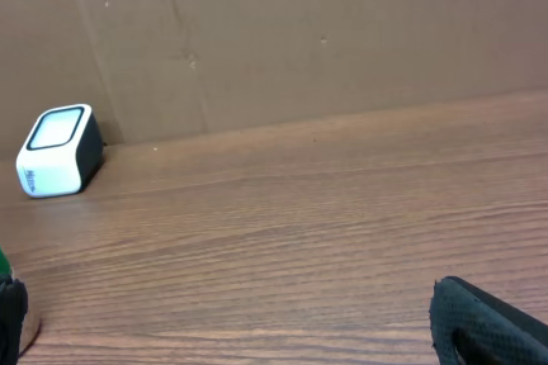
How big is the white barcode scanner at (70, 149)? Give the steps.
True size ≈ 11.9 cm
Edges: (17, 158), (102, 144)
Size in the image = √((102 − 17)² + (158 − 144)²) = 86 px
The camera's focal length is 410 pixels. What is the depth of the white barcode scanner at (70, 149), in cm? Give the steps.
Depth = focal length × true size / size in the image = 410 × 11.9 / 86 = 56.7 cm
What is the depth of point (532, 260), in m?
0.308
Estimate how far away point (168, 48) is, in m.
0.611
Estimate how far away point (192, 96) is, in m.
0.640
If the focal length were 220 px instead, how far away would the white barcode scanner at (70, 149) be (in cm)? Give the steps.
Depth = focal length × true size / size in the image = 220 × 11.9 / 86 = 30.4 cm
